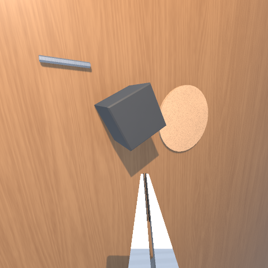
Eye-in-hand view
Is the cube at 131,115 out past 8 centimeters from the camera? True or false?
Answer:
True.
The coaster at 184,117 vs the spot at pixel 255,94, which is nearer the lens?
Answer:
The coaster at 184,117.
Along the viewing direction, how far away is the spot at pixel 170,13?
Answer:
18.3 centimeters.
